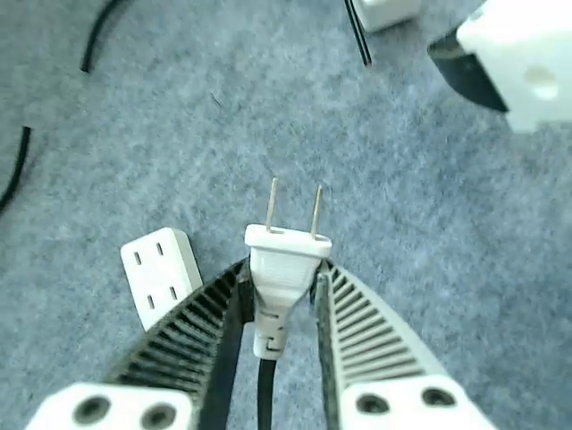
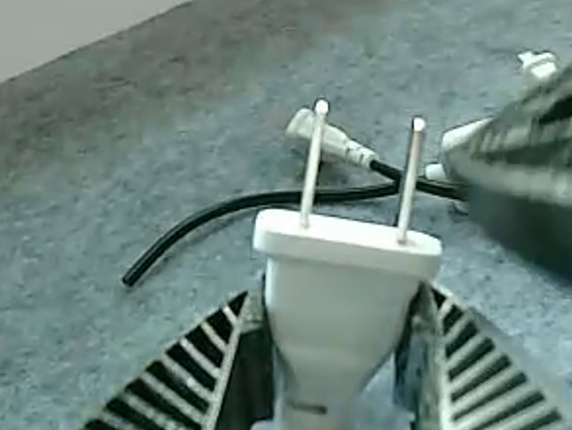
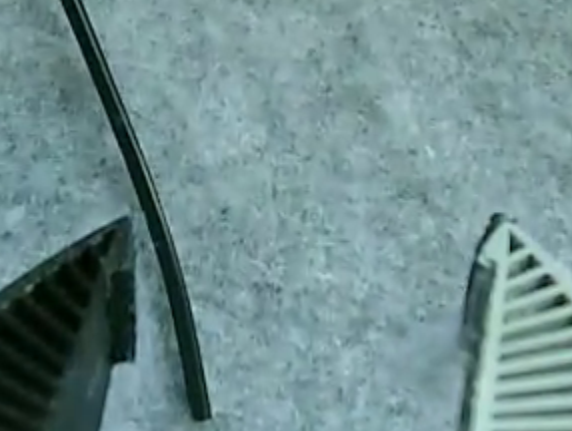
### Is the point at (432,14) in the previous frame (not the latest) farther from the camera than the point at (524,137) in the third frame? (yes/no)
yes

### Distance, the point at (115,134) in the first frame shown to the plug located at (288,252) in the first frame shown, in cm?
16.4

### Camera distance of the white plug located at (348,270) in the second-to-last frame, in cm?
12.2

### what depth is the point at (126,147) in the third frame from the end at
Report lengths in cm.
23.4

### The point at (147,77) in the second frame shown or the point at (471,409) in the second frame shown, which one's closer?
point at (471,409) in the second frame shown

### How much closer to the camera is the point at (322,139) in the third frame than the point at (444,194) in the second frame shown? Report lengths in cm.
12.9

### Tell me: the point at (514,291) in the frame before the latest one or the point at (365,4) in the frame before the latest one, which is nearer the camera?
point at (514,291) in the frame before the latest one

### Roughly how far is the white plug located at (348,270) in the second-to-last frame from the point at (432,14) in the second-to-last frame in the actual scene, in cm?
36.8

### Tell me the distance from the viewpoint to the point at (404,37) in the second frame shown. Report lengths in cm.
44.9

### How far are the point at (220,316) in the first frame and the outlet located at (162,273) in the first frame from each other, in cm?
9.9

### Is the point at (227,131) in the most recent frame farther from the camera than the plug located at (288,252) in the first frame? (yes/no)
yes

